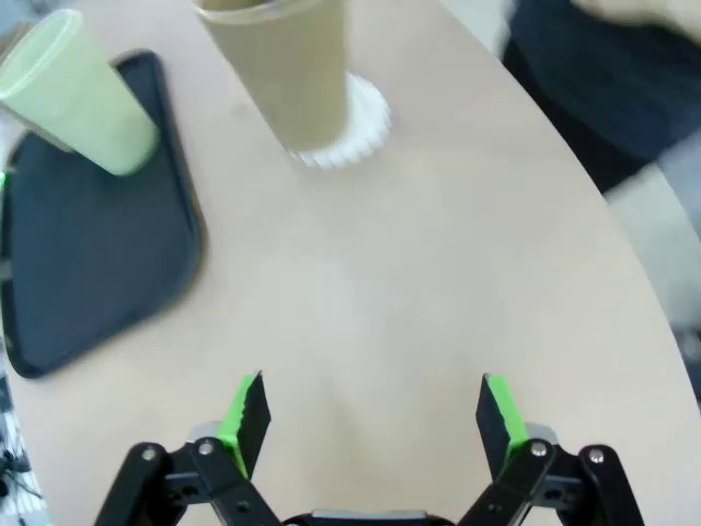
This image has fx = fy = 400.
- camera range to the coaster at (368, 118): 31cm
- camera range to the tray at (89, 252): 31cm
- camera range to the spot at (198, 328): 28cm
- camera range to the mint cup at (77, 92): 22cm
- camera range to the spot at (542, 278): 26cm
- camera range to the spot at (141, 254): 30cm
